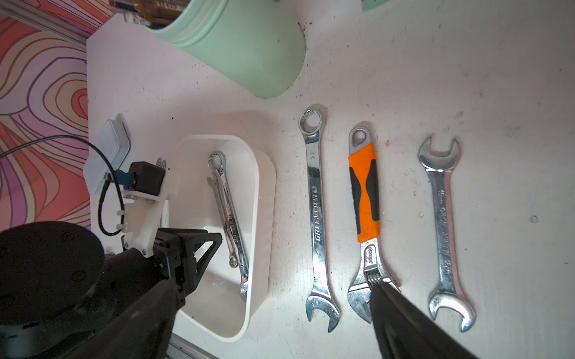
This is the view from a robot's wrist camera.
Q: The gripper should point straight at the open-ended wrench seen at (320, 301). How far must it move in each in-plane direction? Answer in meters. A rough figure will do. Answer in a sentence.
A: Relative to where the gripper currently aims, the open-ended wrench seen at (320, 301) lies 0.05m to the right and 0.16m down.
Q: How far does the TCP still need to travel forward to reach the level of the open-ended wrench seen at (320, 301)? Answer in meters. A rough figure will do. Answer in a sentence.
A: The along-axis distance from the fingertips to the open-ended wrench seen at (320, 301) works out to 0.10m.
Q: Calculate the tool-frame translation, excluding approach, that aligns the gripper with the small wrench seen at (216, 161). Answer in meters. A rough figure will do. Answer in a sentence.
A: To center the small wrench seen at (216, 161) on the tool axis, the gripper moves 0.11m to the left and 0.04m down.
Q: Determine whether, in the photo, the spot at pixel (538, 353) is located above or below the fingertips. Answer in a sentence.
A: The spot at pixel (538, 353) appears below the fingertips in the photo.
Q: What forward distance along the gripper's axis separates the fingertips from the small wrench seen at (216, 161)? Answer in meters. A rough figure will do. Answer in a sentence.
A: Along where the gripper points, the separation between its tips and the small wrench seen at (216, 161) is 0.26m.
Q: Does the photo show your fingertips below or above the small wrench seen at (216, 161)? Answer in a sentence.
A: The fingertips appear below the small wrench seen at (216, 161) in the photo.
